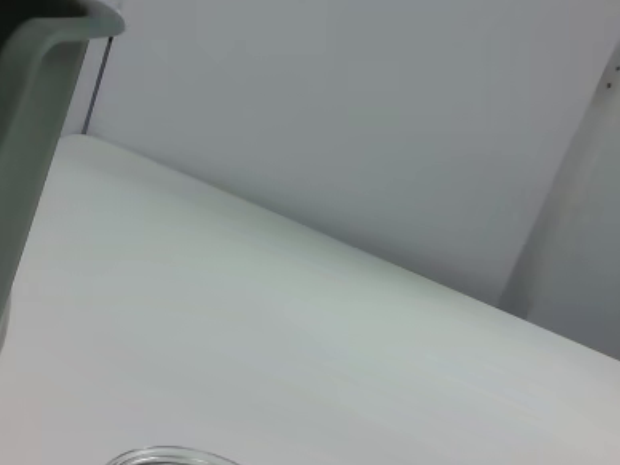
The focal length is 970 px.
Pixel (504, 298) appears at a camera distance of 82.8 cm.
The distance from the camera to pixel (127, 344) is 50.4 cm.
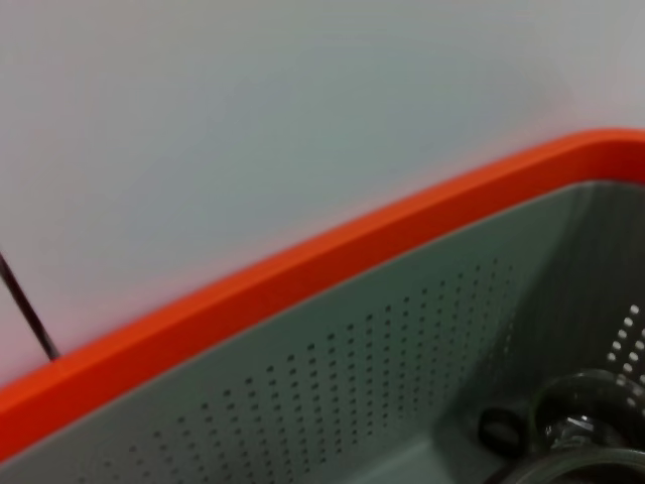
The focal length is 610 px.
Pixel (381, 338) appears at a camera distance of 28.9 cm.
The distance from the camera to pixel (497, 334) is 34.5 cm.
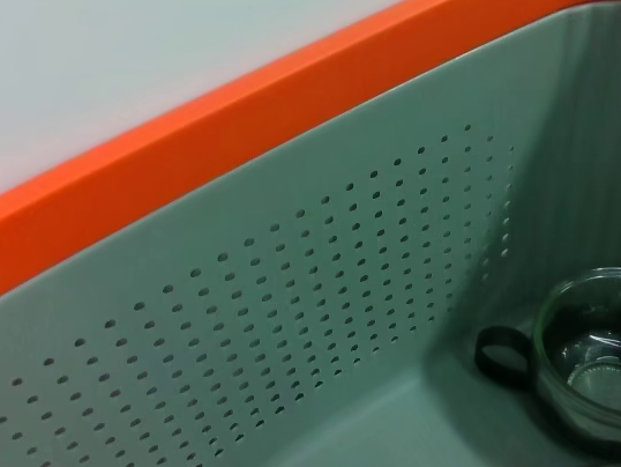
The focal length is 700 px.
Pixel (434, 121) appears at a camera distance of 24.6 cm.
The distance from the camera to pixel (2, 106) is 18.0 cm.
